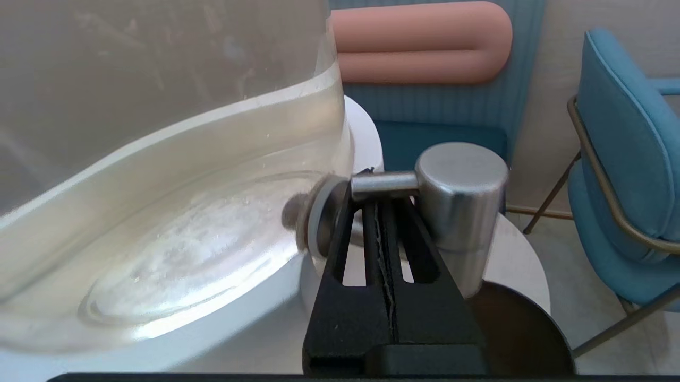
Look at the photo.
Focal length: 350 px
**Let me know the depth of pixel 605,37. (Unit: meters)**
about 0.647 meters

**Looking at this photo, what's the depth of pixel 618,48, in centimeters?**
about 61.2 centimeters

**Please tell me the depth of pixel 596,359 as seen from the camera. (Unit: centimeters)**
about 90.7 centimeters

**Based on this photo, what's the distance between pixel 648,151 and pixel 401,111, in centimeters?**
about 71.7 centimeters

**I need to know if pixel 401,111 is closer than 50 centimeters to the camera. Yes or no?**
no

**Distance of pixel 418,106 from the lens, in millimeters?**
about 1099 millimeters

